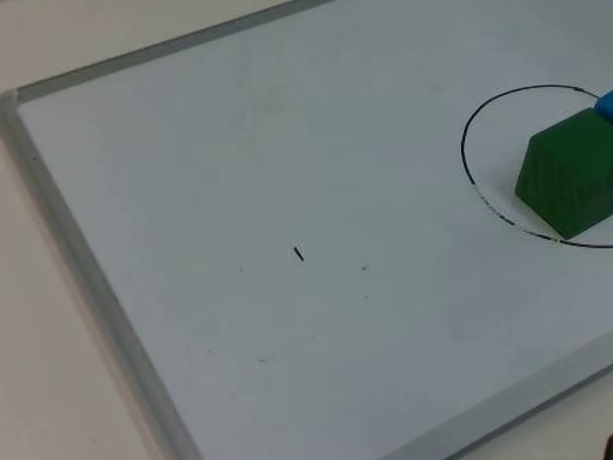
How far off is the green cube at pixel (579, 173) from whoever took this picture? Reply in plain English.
The green cube at pixel (579, 173) sits 47.5 cm from the camera.
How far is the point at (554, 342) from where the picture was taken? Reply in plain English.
In camera coordinates, the point at (554, 342) has a depth of 45.6 cm.
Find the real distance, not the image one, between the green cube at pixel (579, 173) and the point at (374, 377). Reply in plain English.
Straight-line distance, the green cube at pixel (579, 173) to the point at (374, 377): 16.7 cm.
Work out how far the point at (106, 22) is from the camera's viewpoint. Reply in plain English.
The z-distance from the camera to the point at (106, 22) is 68.2 cm.
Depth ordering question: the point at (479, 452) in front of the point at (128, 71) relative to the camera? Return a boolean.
True
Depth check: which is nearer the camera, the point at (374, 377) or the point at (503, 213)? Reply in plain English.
Comparing the point at (374, 377) and the point at (503, 213), the smaller distance from the camera belongs to the point at (374, 377).
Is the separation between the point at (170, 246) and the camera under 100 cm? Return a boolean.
True
